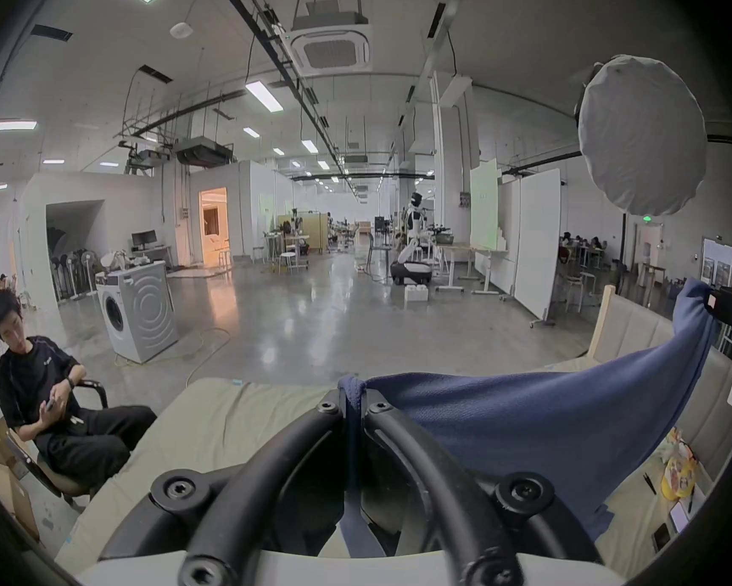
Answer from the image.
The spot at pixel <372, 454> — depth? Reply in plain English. Its depth is about 0.08m.
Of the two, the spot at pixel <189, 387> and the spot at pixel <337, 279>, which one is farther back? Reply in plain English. the spot at pixel <337, 279>
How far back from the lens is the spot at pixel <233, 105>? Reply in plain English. Approximately 4.49m.
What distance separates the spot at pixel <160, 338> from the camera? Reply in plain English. About 1.74m.
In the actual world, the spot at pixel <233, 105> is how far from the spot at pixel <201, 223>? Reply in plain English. They're about 3.61m apart.
